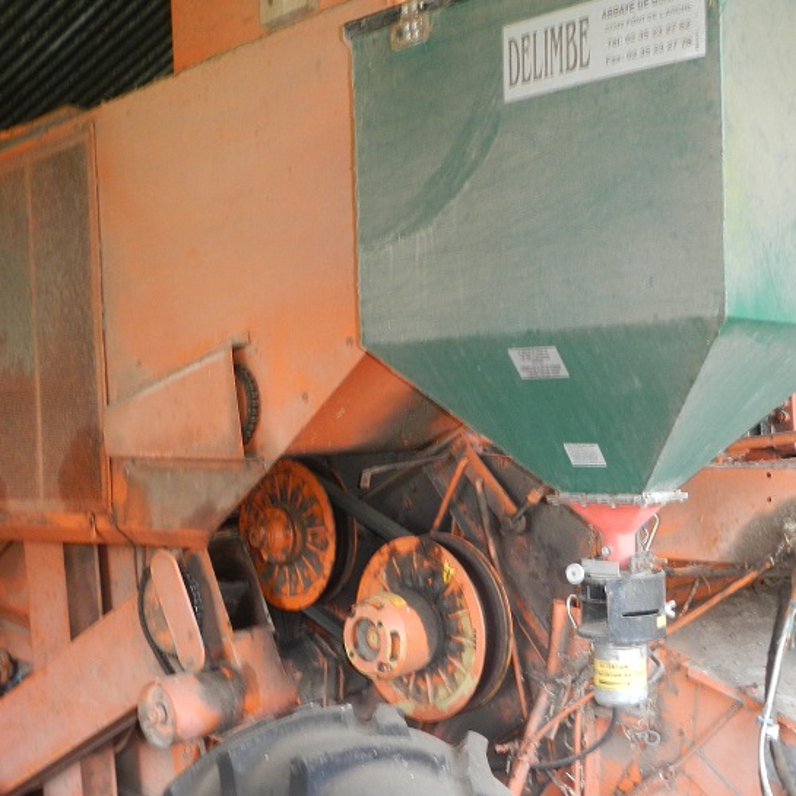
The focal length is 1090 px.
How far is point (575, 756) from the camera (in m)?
1.835
